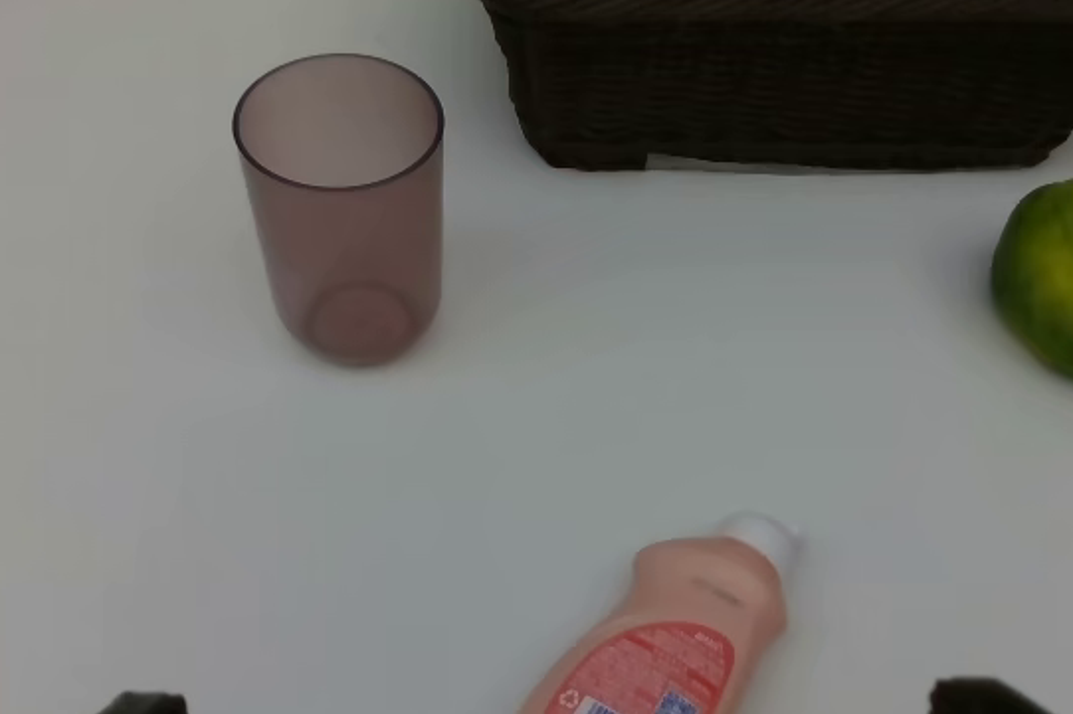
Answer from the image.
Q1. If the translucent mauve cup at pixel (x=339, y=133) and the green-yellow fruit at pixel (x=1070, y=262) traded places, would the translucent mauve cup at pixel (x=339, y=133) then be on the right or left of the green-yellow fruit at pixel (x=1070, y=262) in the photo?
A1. Right

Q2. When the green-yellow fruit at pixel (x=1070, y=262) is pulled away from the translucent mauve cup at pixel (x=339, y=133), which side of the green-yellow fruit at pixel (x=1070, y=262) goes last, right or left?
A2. Left

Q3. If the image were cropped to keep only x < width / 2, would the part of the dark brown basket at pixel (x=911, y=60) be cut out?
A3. Yes

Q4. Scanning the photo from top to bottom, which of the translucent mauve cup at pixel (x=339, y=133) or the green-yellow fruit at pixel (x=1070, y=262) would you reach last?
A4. The green-yellow fruit

